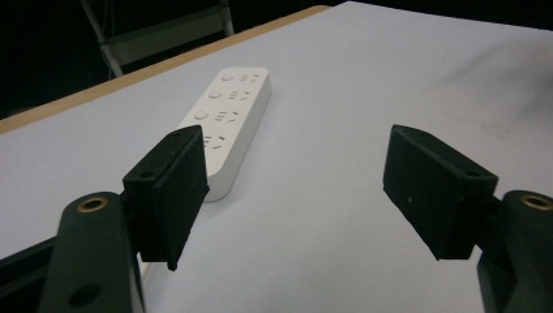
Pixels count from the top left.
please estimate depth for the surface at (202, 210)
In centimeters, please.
25 centimeters
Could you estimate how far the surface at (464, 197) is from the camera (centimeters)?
7 centimeters
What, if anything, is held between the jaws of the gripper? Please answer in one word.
Nothing
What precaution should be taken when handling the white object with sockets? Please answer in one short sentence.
Grip it by its outer casing and keep it away from liquids.
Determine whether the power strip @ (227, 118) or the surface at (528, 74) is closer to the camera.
The power strip @ (227, 118)
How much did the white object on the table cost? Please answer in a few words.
The photo cannot show that.
